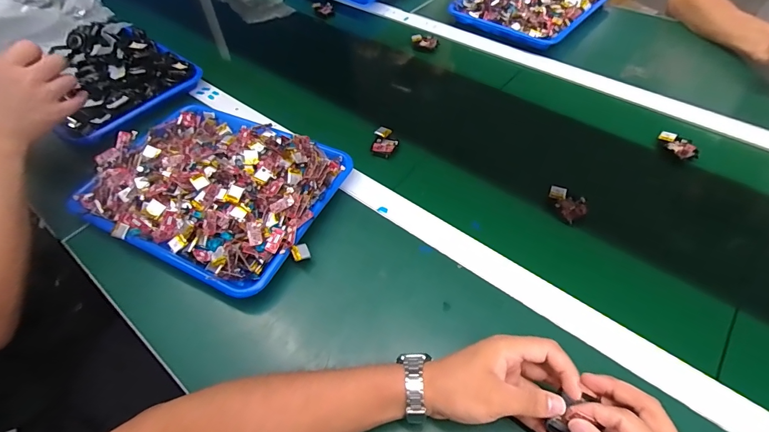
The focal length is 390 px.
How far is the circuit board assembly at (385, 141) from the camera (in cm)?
60.0
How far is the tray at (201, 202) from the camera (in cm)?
54.3
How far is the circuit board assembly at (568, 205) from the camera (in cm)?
51.6
